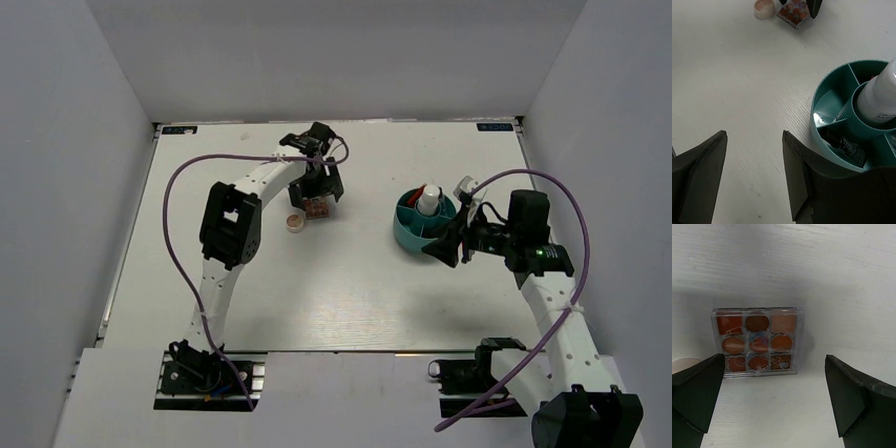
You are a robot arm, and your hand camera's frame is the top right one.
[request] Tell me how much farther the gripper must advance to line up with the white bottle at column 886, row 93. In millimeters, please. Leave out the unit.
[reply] 34
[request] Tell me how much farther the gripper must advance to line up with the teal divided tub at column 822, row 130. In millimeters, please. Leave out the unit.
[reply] 54
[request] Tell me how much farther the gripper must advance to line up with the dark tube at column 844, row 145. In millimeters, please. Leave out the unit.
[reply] 37
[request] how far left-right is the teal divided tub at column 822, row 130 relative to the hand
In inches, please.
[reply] 3.4 to the right
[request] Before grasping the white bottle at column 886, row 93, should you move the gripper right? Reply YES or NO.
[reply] YES.
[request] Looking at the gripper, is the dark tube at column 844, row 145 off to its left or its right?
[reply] right
